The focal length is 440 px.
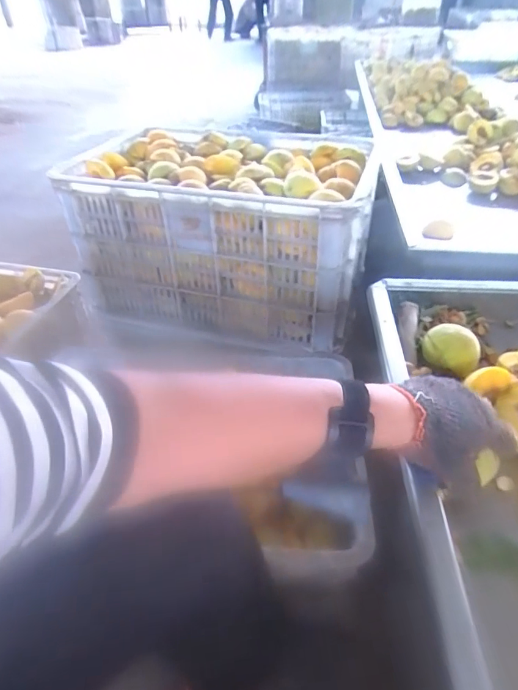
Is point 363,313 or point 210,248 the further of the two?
point 363,313

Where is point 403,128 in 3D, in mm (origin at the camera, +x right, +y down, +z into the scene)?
(534, -801, 1619)

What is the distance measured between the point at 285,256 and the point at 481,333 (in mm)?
312

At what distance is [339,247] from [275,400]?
412 millimetres

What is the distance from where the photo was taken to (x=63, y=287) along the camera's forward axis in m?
1.077

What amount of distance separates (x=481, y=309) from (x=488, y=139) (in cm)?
89.2

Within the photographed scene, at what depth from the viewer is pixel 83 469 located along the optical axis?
0.252 metres

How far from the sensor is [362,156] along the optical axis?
0.862m

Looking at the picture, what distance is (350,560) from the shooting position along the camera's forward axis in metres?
0.508

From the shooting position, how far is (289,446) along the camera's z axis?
31.8cm

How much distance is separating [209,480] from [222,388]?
6.8 centimetres

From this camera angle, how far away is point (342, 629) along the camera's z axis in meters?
0.599

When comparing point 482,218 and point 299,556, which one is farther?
point 482,218

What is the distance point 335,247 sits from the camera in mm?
662

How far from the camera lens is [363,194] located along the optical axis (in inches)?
25.02

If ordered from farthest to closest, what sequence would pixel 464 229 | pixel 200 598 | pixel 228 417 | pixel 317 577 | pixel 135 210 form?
pixel 464 229 → pixel 135 210 → pixel 317 577 → pixel 200 598 → pixel 228 417

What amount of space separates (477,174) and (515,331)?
23.37 inches

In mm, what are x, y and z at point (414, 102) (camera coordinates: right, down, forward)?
(594, -928, 1673)

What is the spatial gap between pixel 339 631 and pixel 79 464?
0.522 meters

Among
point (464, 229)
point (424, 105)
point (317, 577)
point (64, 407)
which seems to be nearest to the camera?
point (64, 407)

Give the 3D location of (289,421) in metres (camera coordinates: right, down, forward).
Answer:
(0.022, 0.055, 0.315)

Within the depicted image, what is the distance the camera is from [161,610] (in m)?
0.401

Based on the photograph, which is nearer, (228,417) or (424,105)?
(228,417)
